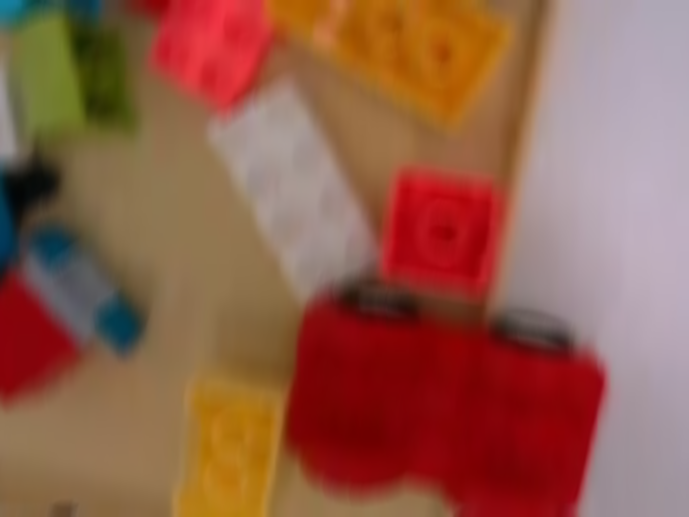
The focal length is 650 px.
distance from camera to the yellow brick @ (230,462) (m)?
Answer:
0.211 metres.
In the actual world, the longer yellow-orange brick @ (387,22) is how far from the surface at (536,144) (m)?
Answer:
0.060 metres.
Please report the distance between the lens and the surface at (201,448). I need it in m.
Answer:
0.213 metres.
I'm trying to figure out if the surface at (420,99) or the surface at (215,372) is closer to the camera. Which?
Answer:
The surface at (420,99).
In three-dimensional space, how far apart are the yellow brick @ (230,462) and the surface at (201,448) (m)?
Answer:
0.011 metres.
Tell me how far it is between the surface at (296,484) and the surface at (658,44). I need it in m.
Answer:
0.190 metres.
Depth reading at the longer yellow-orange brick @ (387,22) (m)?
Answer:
0.187 metres.
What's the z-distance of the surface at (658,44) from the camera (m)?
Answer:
0.195 metres.
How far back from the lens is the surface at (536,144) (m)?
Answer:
0.205 metres.
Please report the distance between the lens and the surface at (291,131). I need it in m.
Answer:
0.208 metres.
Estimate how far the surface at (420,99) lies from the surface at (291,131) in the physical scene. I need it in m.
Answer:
0.044 metres.
